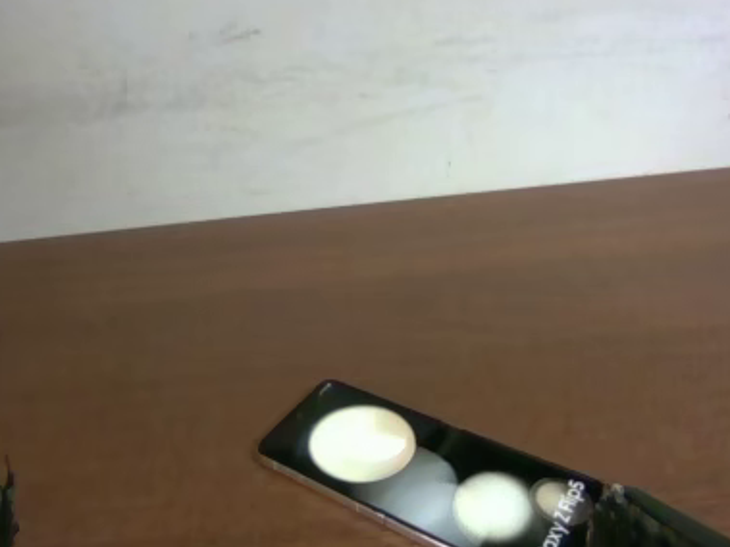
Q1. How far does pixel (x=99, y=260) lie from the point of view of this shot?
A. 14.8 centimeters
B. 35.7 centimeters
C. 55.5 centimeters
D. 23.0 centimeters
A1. C

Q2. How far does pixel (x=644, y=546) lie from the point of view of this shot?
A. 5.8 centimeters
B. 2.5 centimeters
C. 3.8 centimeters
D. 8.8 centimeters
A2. D

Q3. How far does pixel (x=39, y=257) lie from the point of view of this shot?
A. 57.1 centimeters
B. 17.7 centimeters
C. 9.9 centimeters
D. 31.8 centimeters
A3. A

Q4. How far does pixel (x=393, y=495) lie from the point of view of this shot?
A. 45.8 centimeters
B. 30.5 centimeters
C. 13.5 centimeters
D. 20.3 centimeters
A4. B

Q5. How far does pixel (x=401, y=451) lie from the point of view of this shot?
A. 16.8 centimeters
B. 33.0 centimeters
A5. B

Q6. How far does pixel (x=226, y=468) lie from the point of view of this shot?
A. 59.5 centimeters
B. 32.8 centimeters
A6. B

